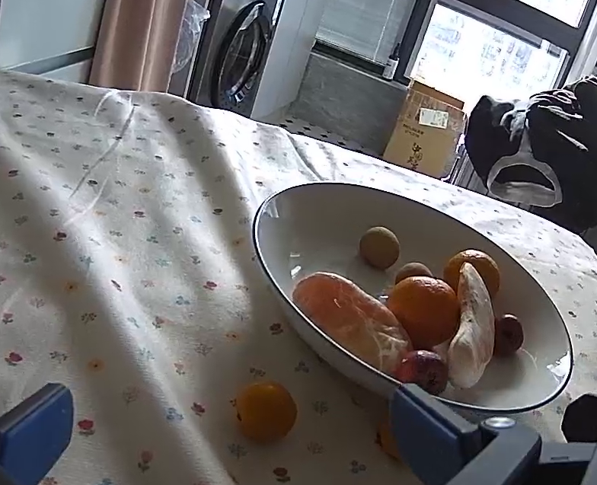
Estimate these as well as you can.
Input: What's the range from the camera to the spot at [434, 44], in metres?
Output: 2.750m
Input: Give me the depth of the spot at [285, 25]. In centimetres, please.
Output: 225.0cm
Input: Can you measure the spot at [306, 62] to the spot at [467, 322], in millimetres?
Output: 2658mm
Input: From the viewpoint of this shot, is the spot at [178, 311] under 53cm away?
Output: yes
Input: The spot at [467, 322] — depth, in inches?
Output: 11.4in
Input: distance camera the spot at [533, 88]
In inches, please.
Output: 104.6in
